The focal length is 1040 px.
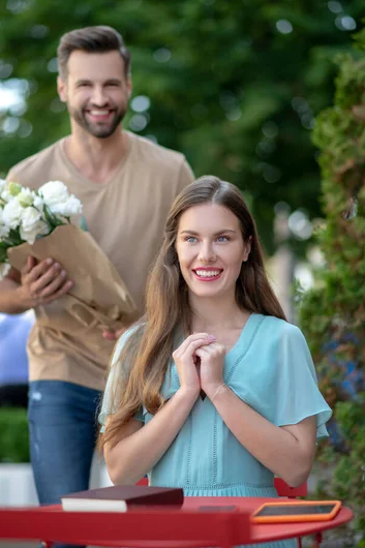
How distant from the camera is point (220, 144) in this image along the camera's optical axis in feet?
27.3

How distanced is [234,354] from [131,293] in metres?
1.25

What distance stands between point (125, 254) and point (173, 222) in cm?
104

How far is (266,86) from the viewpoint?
8249 mm

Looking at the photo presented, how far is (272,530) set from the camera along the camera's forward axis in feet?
7.22

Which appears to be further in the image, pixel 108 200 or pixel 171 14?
pixel 171 14

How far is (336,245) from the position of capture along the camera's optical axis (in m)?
4.55

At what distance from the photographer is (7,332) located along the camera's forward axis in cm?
984

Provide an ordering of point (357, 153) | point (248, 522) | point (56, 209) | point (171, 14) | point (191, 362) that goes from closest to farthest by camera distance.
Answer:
point (248, 522) < point (191, 362) < point (56, 209) < point (357, 153) < point (171, 14)

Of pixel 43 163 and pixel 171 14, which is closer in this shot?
pixel 43 163

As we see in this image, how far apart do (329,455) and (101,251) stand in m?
1.37

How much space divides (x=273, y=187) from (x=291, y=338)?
20.2 ft

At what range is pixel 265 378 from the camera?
2898 mm

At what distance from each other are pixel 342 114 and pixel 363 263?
696 mm

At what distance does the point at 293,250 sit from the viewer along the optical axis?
956 cm

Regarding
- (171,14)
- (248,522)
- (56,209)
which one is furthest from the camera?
(171,14)

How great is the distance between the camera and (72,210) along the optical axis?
3709mm

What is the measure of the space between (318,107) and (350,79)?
3562 millimetres

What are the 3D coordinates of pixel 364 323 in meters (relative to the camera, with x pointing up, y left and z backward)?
(-0.21, -0.77, -4.41)

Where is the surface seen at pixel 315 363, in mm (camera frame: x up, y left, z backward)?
(-392, -584, -4539)

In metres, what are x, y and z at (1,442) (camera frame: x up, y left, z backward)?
(-1.36, 1.46, -8.38)

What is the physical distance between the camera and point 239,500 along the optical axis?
105 inches
